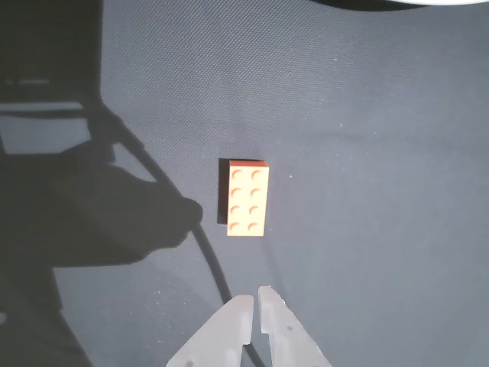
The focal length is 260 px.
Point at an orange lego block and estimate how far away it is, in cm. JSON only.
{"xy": [248, 175], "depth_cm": 10.7}
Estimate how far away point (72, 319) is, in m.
0.134
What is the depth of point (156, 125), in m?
0.109
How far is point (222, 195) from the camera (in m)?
0.118
